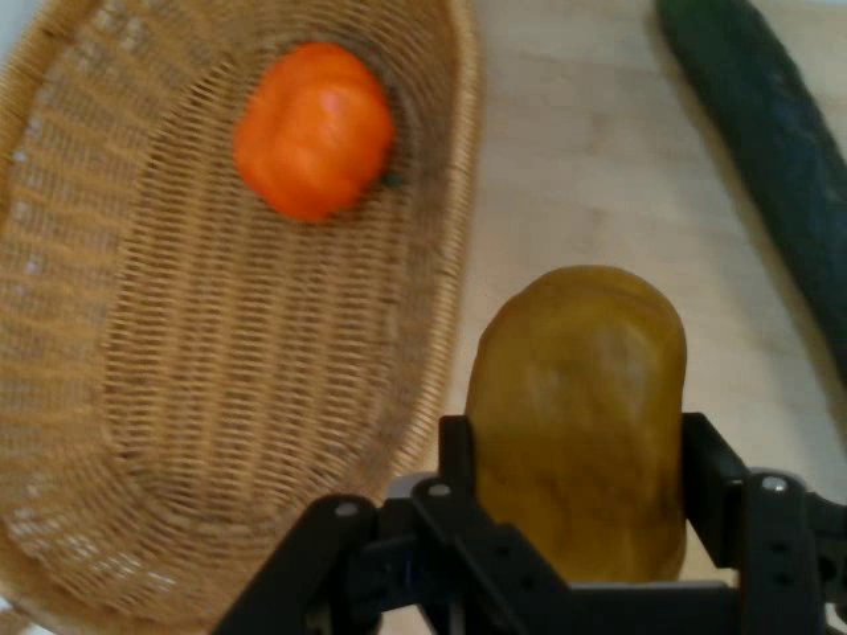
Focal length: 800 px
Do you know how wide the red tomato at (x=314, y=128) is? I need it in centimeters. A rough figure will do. 7 centimeters
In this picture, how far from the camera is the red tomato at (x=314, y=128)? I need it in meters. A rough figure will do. 0.35 meters
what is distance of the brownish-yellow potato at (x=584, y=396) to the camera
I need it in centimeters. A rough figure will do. 17 centimeters
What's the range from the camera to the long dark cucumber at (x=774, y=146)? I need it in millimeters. 335 millimeters
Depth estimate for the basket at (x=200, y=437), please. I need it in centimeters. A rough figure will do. 41 centimeters
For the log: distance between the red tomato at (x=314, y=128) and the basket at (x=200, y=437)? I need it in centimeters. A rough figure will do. 17 centimeters
